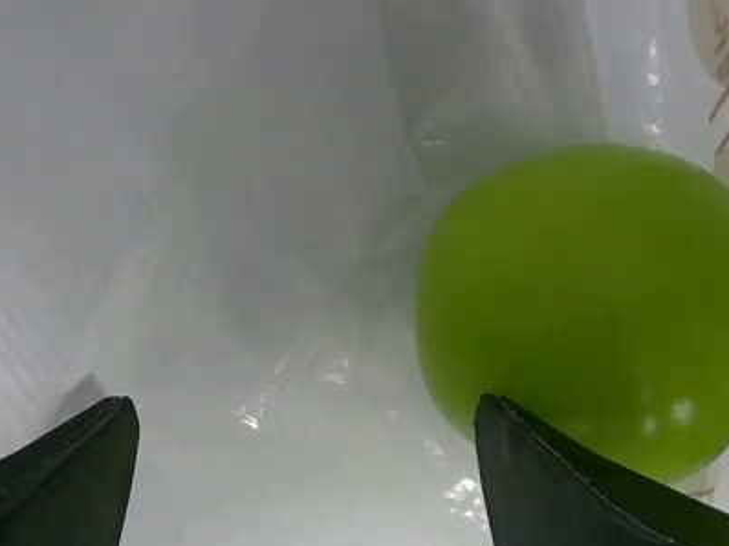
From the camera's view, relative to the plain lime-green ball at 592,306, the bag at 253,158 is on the left.
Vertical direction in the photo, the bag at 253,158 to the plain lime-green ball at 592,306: down.
